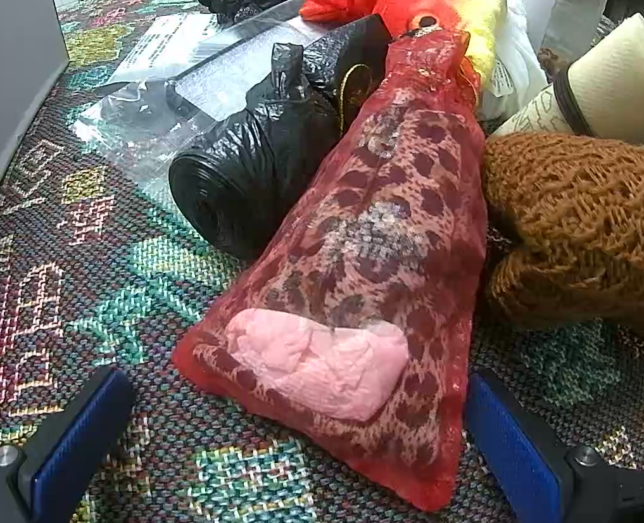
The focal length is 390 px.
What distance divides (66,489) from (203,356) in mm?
50

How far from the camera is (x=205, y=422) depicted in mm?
101

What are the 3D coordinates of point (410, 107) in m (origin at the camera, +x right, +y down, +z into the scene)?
(0.023, -0.039, 0.093)

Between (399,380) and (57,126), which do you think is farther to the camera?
(57,126)

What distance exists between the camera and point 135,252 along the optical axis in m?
0.13

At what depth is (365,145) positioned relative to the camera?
0.09 metres

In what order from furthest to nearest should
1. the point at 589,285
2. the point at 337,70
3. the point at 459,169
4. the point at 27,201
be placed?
the point at 27,201, the point at 337,70, the point at 459,169, the point at 589,285

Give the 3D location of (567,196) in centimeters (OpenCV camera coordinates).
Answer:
(4.9, -1.3, 6.6)

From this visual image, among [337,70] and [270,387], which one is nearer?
[270,387]

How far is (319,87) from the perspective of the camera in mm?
118

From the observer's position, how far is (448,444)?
0.254 ft

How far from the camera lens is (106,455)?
8.2 centimetres

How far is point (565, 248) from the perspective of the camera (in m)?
0.07

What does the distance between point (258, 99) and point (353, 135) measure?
1.30 inches

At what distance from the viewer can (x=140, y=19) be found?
290mm

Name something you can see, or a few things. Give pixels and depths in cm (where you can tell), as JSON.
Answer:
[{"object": "red mesh bag", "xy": [364, 280]}, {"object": "brown knitted roll", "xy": [624, 229], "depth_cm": 6.2}, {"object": "cream roll", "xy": [630, 83]}, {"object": "black plastic bag", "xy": [250, 166], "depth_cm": 9.9}]

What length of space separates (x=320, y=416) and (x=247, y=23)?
20.4 cm

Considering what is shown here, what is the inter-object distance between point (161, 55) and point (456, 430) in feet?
0.72
